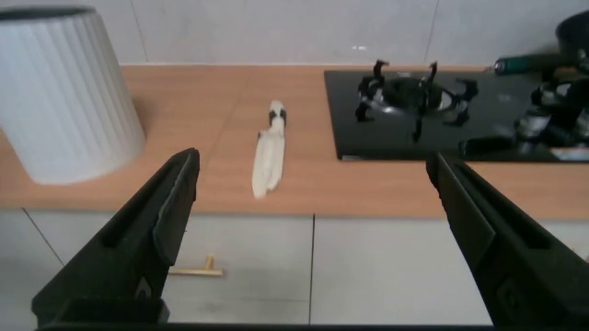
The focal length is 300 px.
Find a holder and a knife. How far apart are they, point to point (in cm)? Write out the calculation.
Holder: at (64, 87), depth ≈ 35.3 cm
Knife: at (269, 161), depth ≈ 41.3 cm
Offset in the image plane ≈ 25.2 cm
Depth offset = 41.3 − 35.3 = 6.0 cm
Distance = √(offset in the image plane² + depth offset²) = √(25.2² + 6.0²) = 25.9 cm
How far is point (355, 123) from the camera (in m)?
0.520
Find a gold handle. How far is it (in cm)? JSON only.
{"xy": [200, 272], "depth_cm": 47.9}
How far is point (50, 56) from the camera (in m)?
0.332
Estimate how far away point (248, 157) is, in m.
0.439
